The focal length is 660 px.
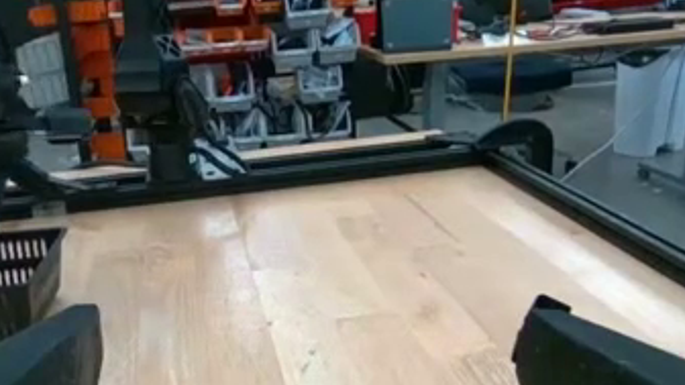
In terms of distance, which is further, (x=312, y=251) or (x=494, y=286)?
(x=312, y=251)

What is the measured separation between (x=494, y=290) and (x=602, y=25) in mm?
2377

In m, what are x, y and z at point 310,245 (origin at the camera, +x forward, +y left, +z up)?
(0.603, 0.031, -0.049)

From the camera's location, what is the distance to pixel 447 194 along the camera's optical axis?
0.724m

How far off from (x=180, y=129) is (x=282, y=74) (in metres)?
1.651

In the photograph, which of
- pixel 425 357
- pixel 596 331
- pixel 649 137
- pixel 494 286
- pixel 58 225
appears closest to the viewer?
pixel 596 331

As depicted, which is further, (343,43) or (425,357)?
(343,43)

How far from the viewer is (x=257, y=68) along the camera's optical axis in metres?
2.372

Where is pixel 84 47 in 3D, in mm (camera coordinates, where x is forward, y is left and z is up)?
(2556, 1043, 587)

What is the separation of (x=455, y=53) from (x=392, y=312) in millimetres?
1942

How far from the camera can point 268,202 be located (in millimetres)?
717

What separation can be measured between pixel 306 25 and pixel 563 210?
1733mm

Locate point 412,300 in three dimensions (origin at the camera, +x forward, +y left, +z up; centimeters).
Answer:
(49.9, -5.0, -8.1)

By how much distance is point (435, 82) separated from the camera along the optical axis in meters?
2.689

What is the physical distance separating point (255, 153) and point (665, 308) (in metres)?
0.504

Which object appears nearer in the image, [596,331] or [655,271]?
[596,331]

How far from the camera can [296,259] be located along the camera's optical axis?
1.885 feet

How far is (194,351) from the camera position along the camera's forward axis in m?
0.436

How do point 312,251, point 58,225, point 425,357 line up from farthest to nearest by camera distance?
point 58,225 > point 312,251 > point 425,357

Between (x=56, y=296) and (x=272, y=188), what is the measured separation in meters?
0.301

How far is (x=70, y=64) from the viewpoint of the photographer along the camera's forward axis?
8.483 feet

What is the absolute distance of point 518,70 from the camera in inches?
116.61

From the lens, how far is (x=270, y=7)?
7.418ft
